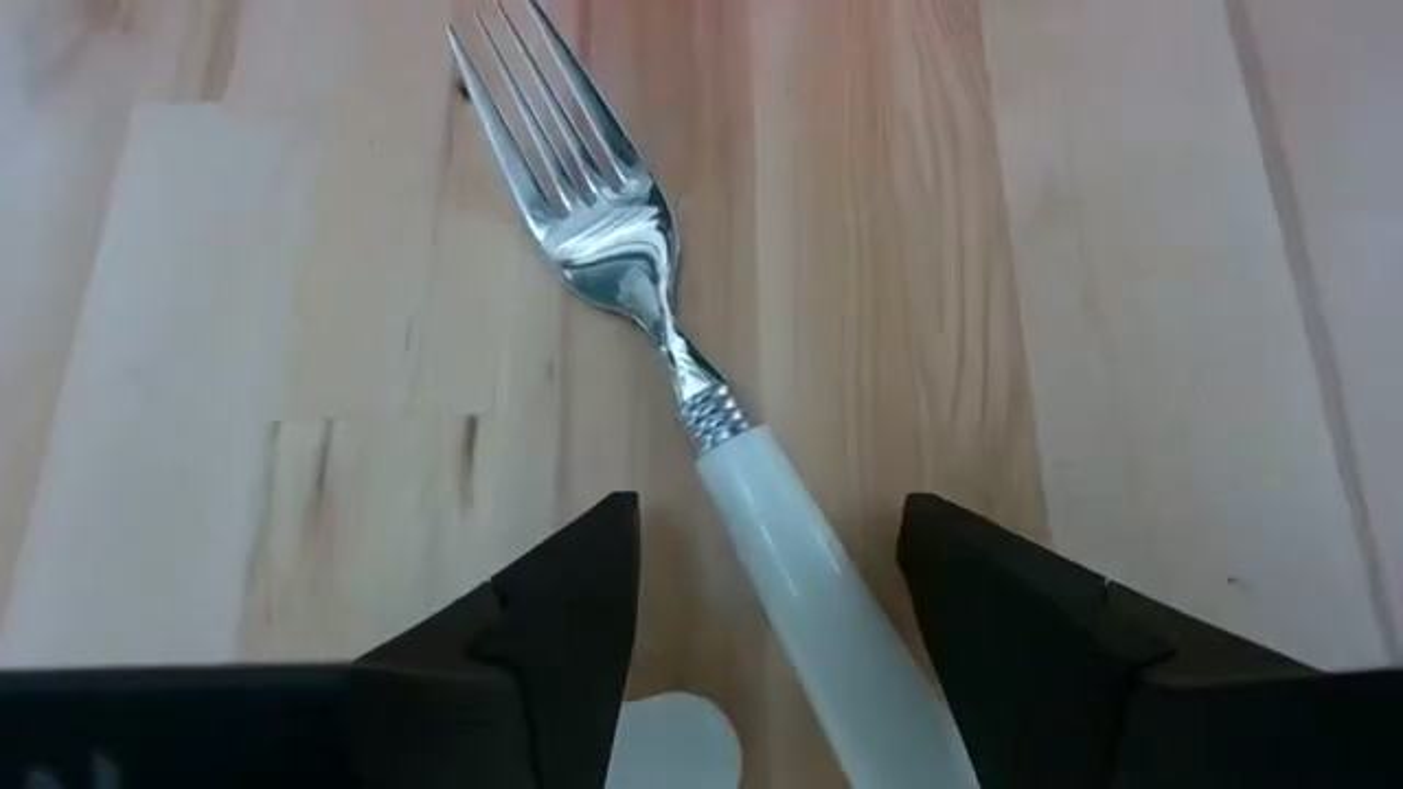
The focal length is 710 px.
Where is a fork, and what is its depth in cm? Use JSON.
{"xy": [592, 200], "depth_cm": 12.1}
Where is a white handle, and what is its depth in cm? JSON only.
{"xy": [880, 709], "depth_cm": 9.6}
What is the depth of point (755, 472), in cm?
10.5
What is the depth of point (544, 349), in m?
0.119
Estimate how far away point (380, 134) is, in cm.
13.4
